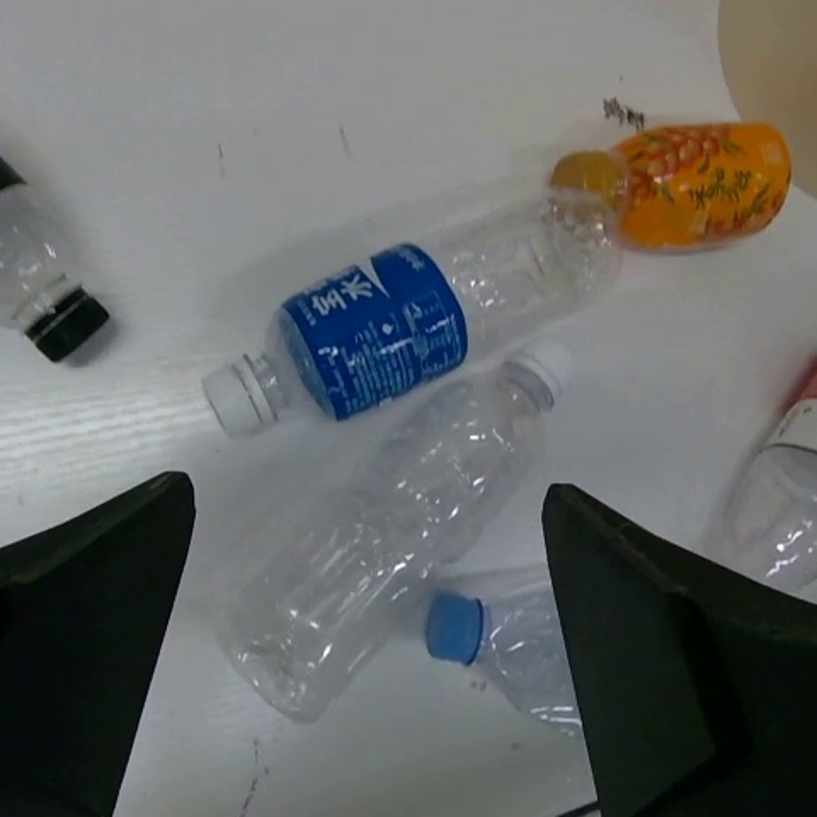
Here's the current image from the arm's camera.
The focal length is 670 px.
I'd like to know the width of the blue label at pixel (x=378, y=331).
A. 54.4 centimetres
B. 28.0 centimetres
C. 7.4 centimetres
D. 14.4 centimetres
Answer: C
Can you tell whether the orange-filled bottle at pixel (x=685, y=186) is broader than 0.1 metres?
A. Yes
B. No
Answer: B
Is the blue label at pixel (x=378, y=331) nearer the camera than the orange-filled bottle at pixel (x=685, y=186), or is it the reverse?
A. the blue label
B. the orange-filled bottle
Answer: A
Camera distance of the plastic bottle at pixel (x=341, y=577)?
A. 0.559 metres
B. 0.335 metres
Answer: B
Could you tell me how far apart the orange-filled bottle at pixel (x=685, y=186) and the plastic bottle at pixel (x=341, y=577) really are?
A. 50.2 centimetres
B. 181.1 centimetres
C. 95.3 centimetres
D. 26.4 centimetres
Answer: D
